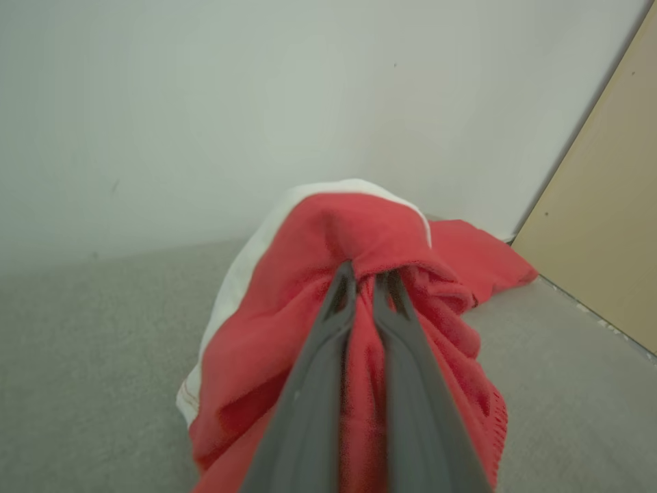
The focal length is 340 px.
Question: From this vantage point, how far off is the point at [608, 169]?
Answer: approx. 95 centimetres

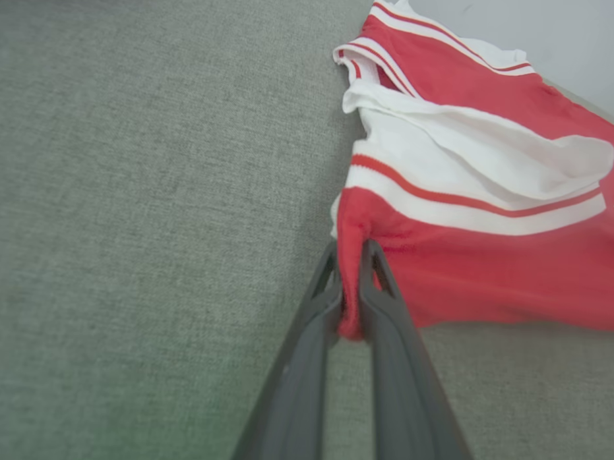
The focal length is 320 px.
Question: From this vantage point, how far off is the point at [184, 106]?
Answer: approx. 16 centimetres

